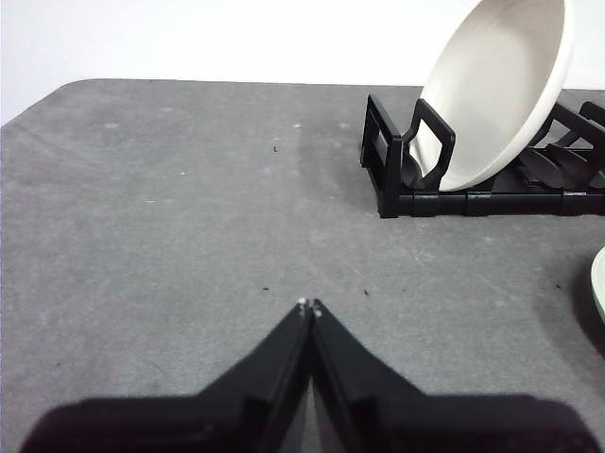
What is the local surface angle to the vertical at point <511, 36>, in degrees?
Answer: 14
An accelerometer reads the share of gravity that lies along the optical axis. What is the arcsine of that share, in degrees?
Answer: 34
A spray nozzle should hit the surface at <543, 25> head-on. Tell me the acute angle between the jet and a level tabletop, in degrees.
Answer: 2
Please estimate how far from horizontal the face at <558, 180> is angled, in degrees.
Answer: 21
